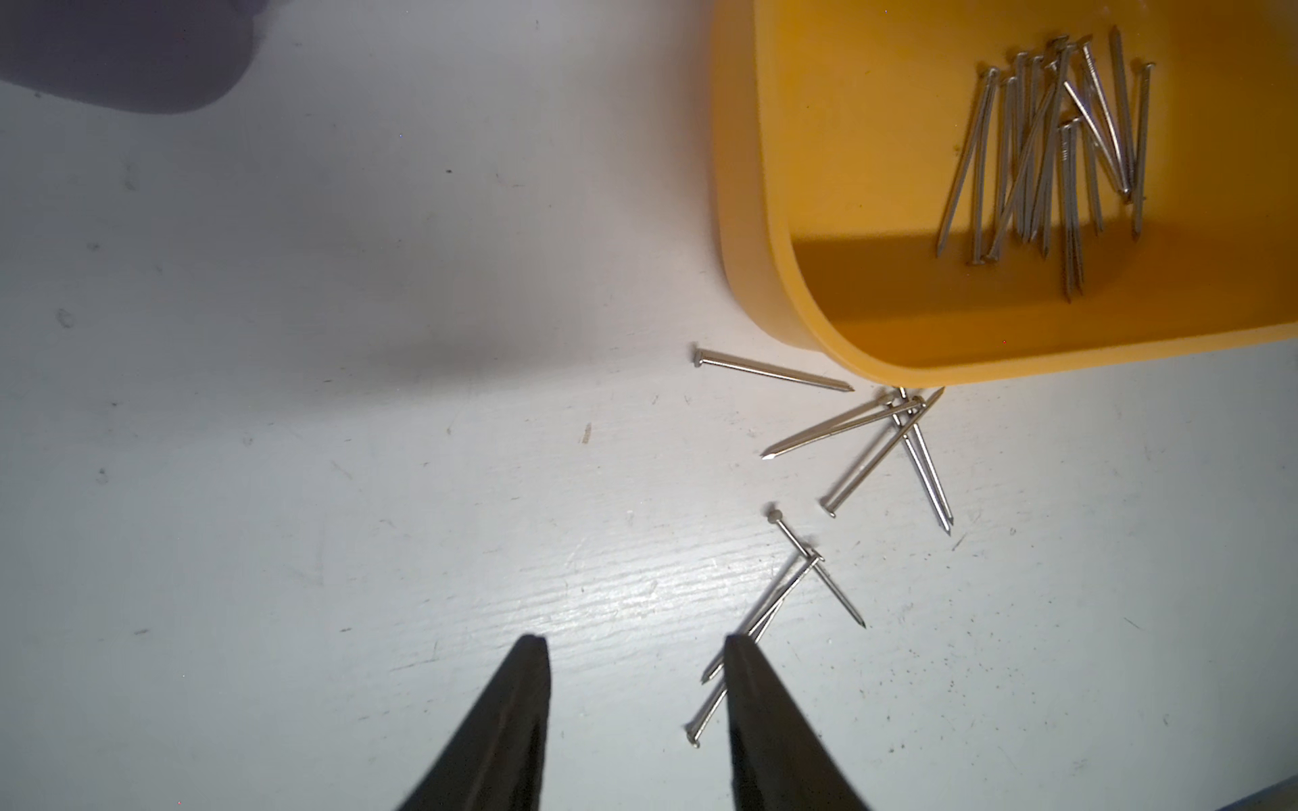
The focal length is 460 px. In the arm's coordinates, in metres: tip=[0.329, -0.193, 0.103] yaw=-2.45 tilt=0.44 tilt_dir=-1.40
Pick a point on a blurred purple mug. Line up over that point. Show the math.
Blurred purple mug: at (119, 57)
Spot straight below the gripper: (591, 510)
Offset right in the image ≈ -0.111 m
Offset up in the image ≈ 0.122 m
Image right, in the arm's axes = (cos(yaw), sin(yaw)) = (cos(-2.45), sin(-2.45)) = (-0.770, -0.638)
Image up, in the arm's axes = (-sin(yaw), cos(yaw)) = (0.638, -0.770)
Move = offset right × image right + offset up × image up = -0.111 × (-0.770, -0.638) + 0.122 × (0.638, -0.770) = (0.163, -0.023) m
Target = tip + move = (0.329, -0.193) + (0.163, -0.023) = (0.492, -0.216) m
Distance to move = √(0.163² + (-0.023)²) = 0.165 m
Lined up already (within 0.02 m)? 0.165 ≥ 0.02, so no
